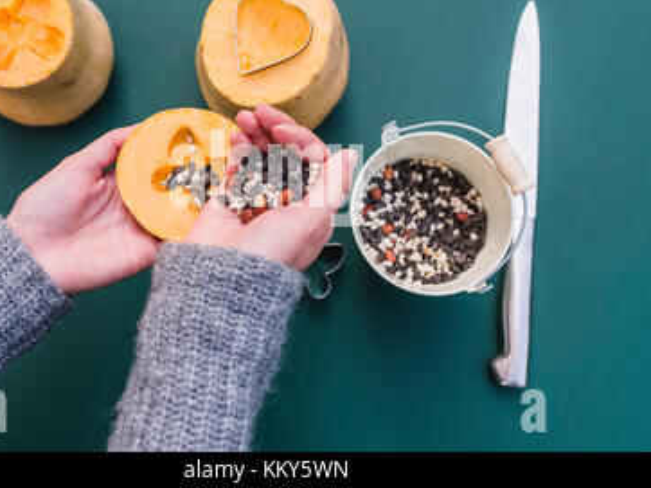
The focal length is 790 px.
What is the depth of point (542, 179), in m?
0.649
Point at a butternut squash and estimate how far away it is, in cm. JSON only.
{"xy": [24, 36], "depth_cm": 57.3}
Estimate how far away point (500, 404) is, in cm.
64.0
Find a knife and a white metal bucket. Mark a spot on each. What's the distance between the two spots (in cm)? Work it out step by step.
Knife: pixel (531, 155), depth ≈ 62.8 cm
White metal bucket: pixel (473, 173), depth ≈ 59.4 cm
Gap across the image ≈ 5.7 cm
Depth gap = 62.8 - 59.4 = 3.4 cm
Total distance = √(gap across the image² + depth gap²) = √(5.7² + 3.4²) = 6.6 cm
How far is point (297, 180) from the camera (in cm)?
58.7
